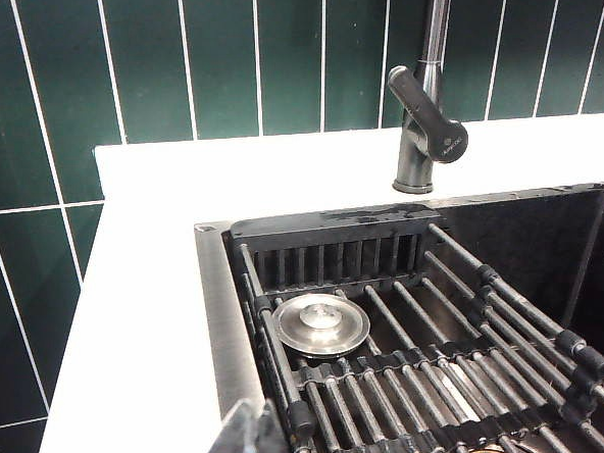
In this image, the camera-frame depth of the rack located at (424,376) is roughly 37.0 cm.
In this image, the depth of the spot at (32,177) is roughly 50.5 cm.
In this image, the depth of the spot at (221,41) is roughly 50.6 cm.
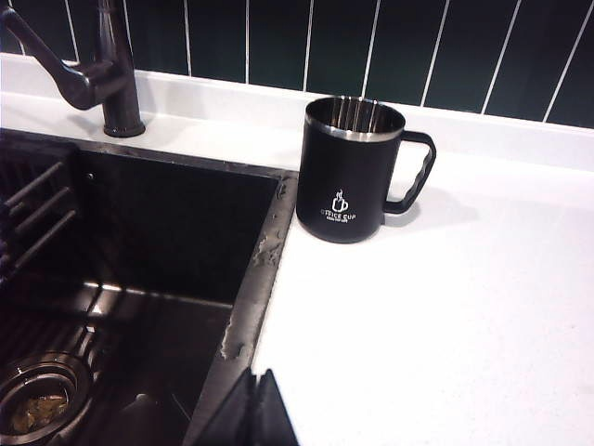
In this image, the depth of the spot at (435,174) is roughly 52.2 cm.
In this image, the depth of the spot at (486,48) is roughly 50.5 cm.
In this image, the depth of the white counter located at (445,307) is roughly 33.2 cm.
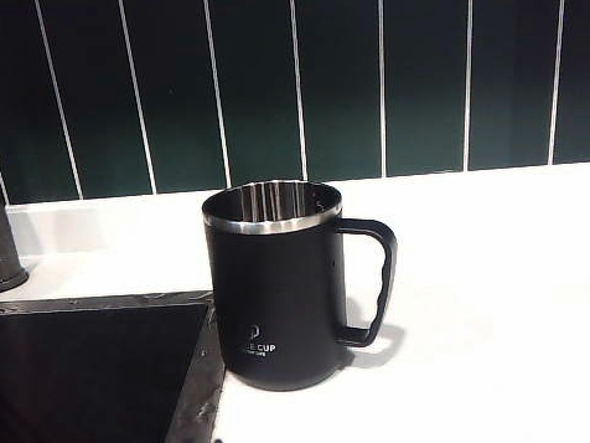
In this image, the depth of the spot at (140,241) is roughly 57.5 cm.
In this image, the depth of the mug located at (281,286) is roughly 31.8 cm.
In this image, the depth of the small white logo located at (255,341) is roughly 32.7 cm.
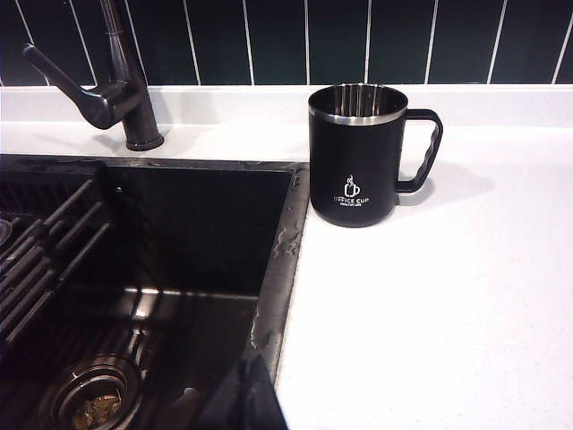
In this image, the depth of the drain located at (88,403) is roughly 48.9 cm.
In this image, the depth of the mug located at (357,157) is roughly 33.6 cm.
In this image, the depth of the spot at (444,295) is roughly 30.9 cm.
